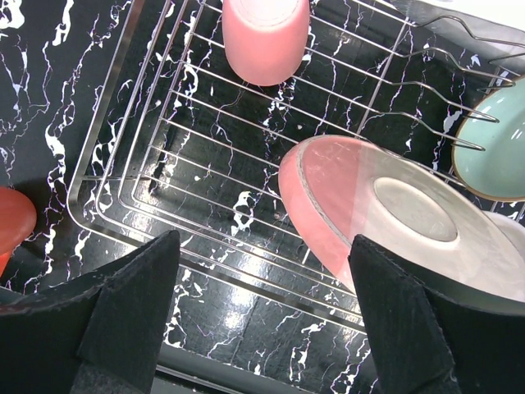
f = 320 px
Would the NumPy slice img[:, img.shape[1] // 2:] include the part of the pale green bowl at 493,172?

Yes.

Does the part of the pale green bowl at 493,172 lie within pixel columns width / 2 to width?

Yes.

